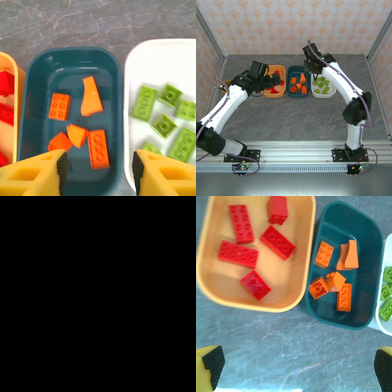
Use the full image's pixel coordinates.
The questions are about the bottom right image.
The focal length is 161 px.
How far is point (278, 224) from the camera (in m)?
0.326
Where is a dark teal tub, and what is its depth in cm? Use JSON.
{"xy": [364, 249], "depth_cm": 39.6}
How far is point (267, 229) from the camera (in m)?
0.294
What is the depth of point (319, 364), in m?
0.345
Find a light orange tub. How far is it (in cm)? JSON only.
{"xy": [250, 306], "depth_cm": 23.3}
